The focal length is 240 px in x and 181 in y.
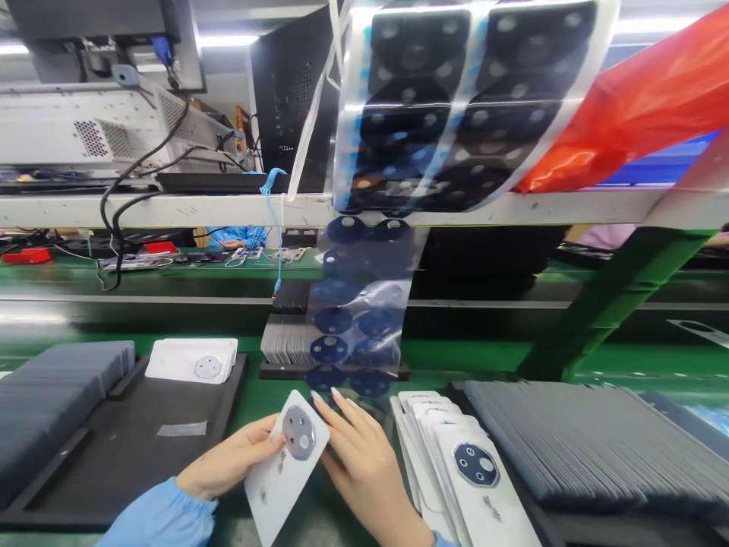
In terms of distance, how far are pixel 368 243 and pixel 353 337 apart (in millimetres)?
161

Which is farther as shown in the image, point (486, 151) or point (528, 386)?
point (528, 386)

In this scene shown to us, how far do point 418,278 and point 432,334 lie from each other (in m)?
0.347

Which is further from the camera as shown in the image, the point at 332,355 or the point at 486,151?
the point at 332,355

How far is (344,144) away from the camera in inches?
6.49

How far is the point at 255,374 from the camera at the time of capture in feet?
1.527

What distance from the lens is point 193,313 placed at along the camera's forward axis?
0.718 m

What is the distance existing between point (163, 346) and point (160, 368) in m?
0.059

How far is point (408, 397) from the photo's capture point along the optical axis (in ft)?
1.484

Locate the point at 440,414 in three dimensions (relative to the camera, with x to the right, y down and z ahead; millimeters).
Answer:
(113, 295, 423)

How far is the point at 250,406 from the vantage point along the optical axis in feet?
1.303

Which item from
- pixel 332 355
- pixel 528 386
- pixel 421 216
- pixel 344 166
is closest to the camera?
pixel 344 166

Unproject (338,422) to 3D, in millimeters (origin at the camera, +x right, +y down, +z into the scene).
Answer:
(-30, 229, 280)

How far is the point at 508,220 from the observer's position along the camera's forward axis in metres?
0.380

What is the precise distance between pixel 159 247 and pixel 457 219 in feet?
4.542

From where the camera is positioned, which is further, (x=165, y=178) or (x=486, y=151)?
(x=165, y=178)

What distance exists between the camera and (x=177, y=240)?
1332 millimetres

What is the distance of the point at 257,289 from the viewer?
1.191 meters

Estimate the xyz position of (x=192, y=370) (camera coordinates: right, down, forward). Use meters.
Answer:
(-0.344, 0.266, 0.421)

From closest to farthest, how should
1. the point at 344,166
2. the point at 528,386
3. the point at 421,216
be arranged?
the point at 344,166, the point at 421,216, the point at 528,386

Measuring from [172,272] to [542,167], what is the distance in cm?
123.8

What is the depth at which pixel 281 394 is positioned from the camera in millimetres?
461

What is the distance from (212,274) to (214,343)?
669 millimetres
